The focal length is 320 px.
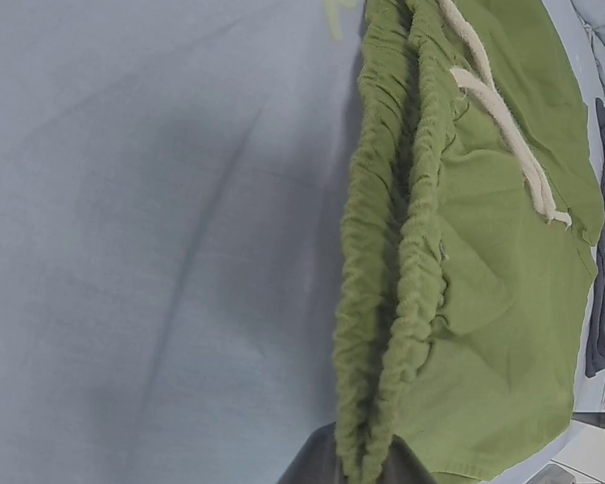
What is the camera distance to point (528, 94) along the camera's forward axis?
18.5 centimetres

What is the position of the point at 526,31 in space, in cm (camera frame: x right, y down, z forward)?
(16.0, -16.4, 17.7)

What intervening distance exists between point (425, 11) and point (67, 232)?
0.15 meters

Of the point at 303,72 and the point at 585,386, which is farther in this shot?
the point at 585,386

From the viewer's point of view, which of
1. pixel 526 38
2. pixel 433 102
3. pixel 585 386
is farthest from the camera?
pixel 585 386

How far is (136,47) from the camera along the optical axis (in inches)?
3.12

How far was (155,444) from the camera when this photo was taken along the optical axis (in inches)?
3.10

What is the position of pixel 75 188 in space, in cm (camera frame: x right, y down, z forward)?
(-5.8, -1.4, 7.3)

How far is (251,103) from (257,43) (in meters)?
0.02

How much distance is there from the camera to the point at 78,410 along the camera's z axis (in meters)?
0.07

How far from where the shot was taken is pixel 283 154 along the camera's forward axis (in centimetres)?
10.5

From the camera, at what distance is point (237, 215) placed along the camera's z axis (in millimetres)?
97

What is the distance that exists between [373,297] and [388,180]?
0.128 ft

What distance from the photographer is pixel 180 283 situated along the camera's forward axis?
8.7cm

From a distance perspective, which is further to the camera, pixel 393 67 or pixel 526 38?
pixel 526 38

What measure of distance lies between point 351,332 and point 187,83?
0.09 metres

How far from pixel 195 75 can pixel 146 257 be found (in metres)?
0.05

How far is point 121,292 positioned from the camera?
78 mm

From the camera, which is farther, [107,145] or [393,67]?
[393,67]

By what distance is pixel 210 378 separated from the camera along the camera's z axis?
8.9 centimetres

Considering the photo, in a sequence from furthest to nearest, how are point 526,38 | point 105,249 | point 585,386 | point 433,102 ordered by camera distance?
point 585,386 → point 526,38 → point 433,102 → point 105,249

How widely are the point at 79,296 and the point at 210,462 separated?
0.206ft

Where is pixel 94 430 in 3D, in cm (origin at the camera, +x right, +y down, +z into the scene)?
(-5.8, 4.9, 7.0)
